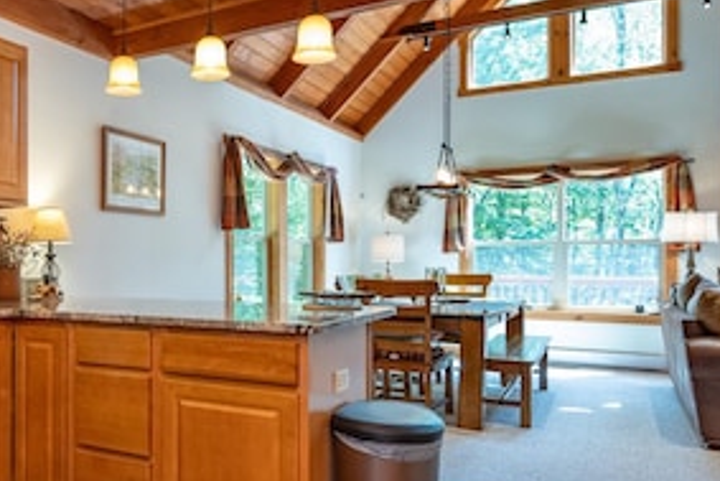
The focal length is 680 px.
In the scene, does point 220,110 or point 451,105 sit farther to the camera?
point 451,105

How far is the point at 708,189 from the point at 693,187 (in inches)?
5.6

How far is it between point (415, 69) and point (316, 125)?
5.21 ft

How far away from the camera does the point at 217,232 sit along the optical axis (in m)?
5.56

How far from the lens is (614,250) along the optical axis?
8.03m

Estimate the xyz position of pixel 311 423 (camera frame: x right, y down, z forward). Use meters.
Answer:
(-0.16, 0.58, 2.14)

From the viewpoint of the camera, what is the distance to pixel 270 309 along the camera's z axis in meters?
2.58

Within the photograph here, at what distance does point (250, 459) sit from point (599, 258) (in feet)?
21.4

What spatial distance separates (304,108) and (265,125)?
2.89 ft

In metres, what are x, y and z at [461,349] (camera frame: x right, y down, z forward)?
(0.60, 0.73, 4.73)

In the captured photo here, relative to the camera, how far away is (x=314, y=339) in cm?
216

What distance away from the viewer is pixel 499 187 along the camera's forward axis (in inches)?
323

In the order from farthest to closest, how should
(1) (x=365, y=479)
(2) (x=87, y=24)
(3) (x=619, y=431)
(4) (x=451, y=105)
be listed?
(4) (x=451, y=105), (3) (x=619, y=431), (2) (x=87, y=24), (1) (x=365, y=479)

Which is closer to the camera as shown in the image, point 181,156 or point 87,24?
point 87,24

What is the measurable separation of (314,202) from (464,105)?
6.97 feet

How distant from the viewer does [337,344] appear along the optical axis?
2360mm

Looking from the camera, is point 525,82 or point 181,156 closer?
point 181,156

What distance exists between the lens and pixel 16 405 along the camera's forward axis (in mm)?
2490

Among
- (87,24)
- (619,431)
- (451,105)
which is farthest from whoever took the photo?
(451,105)

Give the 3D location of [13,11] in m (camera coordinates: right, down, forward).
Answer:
(-1.89, -1.27, 3.47)

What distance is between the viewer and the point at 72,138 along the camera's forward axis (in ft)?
12.7

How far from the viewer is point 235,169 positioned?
5625mm

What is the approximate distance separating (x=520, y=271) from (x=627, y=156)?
5.01 feet
